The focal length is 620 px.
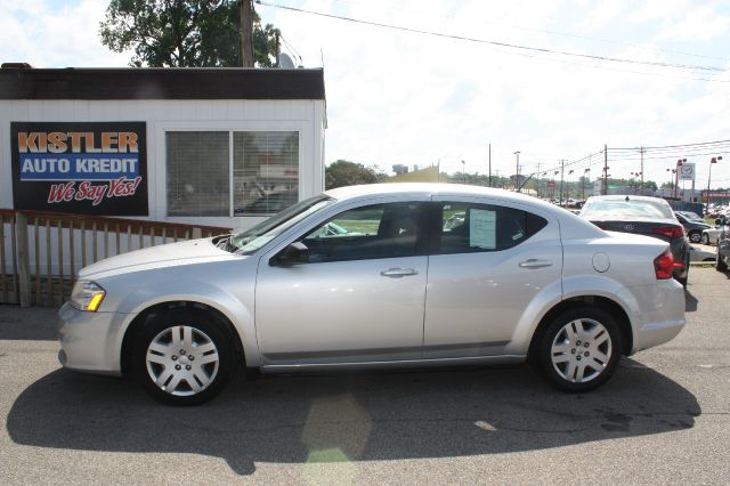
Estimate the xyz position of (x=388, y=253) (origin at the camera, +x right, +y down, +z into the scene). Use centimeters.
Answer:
(18, 8, 469)

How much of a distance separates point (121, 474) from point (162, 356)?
3.52ft

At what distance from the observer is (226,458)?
374cm

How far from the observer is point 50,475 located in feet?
11.4

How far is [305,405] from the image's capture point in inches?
183

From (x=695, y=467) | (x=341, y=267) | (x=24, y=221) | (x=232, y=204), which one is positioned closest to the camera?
(x=695, y=467)

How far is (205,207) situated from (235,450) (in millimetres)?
6451

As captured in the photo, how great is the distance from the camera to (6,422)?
13.8 ft

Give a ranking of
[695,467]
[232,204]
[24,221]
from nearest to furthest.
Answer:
[695,467]
[24,221]
[232,204]

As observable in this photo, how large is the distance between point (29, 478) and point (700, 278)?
1188 cm

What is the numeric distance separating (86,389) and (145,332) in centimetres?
97

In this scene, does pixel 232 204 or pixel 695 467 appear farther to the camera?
pixel 232 204

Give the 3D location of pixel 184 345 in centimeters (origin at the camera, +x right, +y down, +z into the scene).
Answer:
(-129, 73, 446)

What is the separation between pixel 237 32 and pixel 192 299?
30017 millimetres

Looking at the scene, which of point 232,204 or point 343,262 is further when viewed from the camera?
point 232,204

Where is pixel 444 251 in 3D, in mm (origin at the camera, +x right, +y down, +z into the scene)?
(603, 65, 4746)

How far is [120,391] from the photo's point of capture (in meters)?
4.88

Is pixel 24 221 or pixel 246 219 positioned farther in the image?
pixel 246 219

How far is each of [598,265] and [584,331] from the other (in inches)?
20.7

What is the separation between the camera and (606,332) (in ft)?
15.9

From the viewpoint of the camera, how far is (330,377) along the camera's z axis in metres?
5.32

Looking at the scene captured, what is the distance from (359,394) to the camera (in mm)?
4906

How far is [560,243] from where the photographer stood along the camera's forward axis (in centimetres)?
487
